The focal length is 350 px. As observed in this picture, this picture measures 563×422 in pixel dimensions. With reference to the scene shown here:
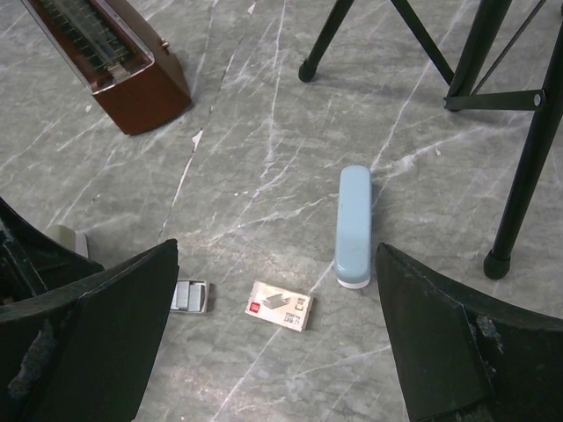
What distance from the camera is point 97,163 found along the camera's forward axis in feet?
1.390

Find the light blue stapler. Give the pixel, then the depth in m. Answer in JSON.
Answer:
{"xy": [354, 227], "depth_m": 0.283}

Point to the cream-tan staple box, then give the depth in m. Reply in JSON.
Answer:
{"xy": [280, 305], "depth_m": 0.304}

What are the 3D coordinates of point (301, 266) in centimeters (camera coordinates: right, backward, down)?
(1.3, -32.8, 5.5)

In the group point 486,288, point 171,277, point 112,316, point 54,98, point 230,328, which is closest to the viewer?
point 112,316

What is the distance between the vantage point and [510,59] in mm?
351

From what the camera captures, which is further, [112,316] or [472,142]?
[472,142]

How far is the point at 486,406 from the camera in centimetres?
7.0

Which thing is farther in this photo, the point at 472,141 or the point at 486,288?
the point at 472,141

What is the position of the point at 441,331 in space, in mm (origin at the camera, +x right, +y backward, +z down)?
(38, -86, 31)

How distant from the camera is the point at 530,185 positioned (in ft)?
0.711

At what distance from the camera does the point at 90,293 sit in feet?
0.291

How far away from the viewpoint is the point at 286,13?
0.437 m

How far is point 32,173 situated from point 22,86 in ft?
0.516

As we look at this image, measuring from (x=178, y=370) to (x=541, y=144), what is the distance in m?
0.335

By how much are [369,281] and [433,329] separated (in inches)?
8.87

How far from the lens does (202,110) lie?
16.32 inches

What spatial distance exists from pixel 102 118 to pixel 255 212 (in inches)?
10.09

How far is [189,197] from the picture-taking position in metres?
0.379
